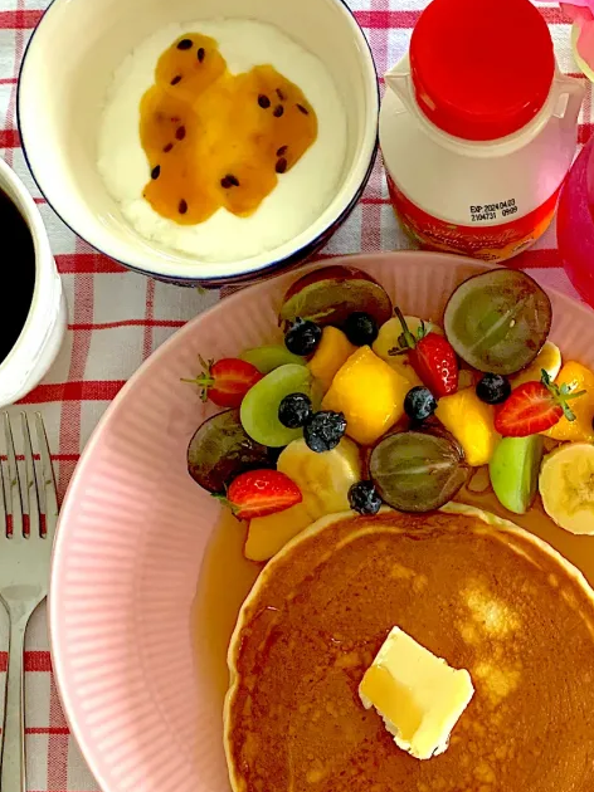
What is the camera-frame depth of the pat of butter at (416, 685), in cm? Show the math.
Edge pixels: (368, 668), (456, 723)
Physical size across the line of sight ≈ 3.5 cm
Size in pixels = √((456 − 368)² + (723 − 668)²) = 104 px
Focal length ≈ 1350 px
Depth = focal length × physical size ÷ size in pixels = 1350 × 3.5 ÷ 104 = 45.4 cm
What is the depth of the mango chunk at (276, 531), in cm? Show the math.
Edge pixels: (244, 557), (308, 502)
Physical size across the line of sight ≈ 3.0 cm
Size in pixels = √((308 − 244)² + (557 − 502)²) = 84 px
Depth = focal length × physical size ÷ size in pixels = 1350 × 3.0 ÷ 84 = 48.2 cm
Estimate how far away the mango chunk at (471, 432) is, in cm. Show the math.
Edge pixels: (441, 397), (487, 465)
Physical size across the line of sight ≈ 2.8 cm
Size in pixels = √((487 − 441)² + (465 − 397)²) = 82 px
Depth = focal length × physical size ÷ size in pixels = 1350 × 2.8 ÷ 82 = 46.1 cm
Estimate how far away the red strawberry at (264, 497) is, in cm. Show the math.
Edge pixels: (226, 501), (298, 486)
Physical size across the line of sight ≈ 2.5 cm
Size in pixels = √((298 − 226)² + (501 − 486)²) = 74 px
Depth = focal length × physical size ÷ size in pixels = 1350 × 2.5 ÷ 74 = 45.6 cm
